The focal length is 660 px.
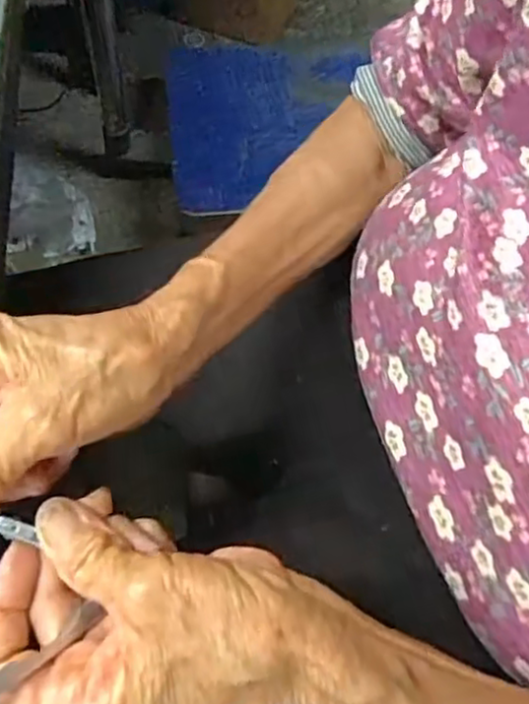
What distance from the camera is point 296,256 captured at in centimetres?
31.5

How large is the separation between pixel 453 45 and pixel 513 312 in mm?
120

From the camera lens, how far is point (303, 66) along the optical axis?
3.956 ft

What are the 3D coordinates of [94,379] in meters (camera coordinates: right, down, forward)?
(-0.061, 0.006, 0.238)

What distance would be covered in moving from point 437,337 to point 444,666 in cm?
11.0

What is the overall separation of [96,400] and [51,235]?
3.111ft

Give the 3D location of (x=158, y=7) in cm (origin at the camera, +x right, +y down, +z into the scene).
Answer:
(-23.0, -74.5, 128.1)

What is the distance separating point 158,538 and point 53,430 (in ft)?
0.213

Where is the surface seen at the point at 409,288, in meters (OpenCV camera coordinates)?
(0.060, -0.031, 0.287)

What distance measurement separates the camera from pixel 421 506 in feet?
0.968

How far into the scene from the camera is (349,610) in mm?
259

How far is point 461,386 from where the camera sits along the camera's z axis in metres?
0.268

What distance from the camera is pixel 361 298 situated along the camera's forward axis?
317 millimetres

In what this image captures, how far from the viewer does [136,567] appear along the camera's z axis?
234 mm

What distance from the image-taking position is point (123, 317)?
0.831 ft

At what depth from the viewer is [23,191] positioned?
1119 millimetres
